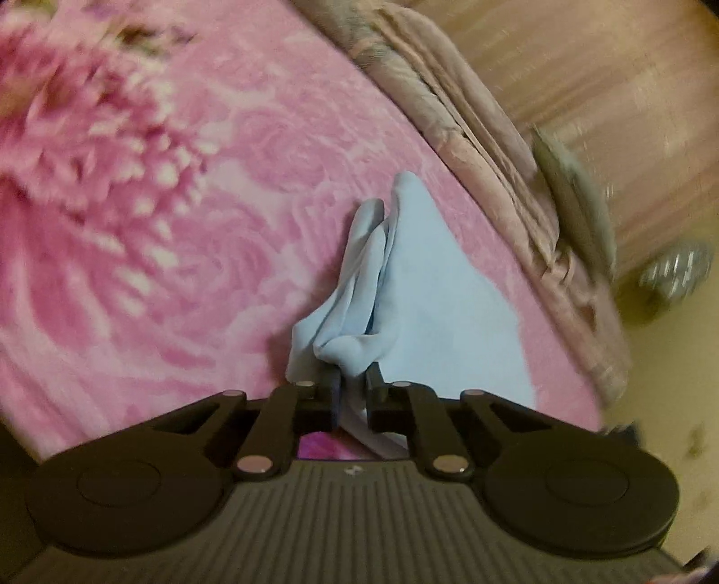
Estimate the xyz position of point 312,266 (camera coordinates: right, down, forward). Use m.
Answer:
(-0.026, -0.013, 0.219)

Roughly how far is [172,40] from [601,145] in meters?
2.04

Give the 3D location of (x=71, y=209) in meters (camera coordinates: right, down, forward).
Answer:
(-0.133, -0.036, 0.113)

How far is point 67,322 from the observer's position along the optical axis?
0.10 metres

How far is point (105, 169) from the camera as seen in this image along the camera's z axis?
0.13 meters

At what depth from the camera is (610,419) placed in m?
1.49

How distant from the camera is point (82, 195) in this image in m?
0.12

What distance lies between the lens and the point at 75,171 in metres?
0.12

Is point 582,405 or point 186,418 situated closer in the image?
point 186,418

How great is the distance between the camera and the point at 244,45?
12.12 inches

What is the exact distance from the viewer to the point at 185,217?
0.16 meters

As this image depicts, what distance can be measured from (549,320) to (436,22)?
1.61 m

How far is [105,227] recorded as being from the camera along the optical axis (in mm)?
125

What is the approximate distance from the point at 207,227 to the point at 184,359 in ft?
0.25

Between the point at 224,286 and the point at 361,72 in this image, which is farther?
the point at 361,72

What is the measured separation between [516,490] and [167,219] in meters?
0.18

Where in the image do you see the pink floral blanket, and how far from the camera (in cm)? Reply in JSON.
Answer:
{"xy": [188, 215], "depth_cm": 16.5}

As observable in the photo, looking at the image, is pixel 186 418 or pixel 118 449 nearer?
pixel 118 449
